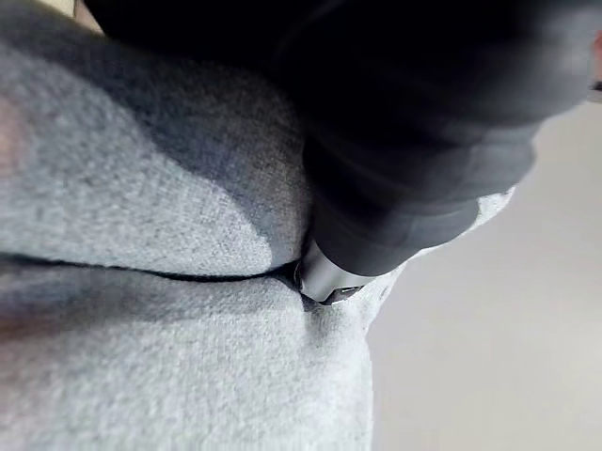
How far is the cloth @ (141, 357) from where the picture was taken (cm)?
7.1
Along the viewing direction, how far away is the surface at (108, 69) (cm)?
6.2
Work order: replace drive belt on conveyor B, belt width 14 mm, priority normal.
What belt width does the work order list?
14 mm
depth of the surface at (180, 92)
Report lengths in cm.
6.7
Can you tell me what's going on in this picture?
It is a close-up of a ribbed, rounded object with a shiny metallic tip touching folded fabric beside a plain, pale surface.
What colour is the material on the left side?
It is grey.
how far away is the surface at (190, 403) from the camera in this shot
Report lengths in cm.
7.1
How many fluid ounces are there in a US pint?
16 fluid ounces
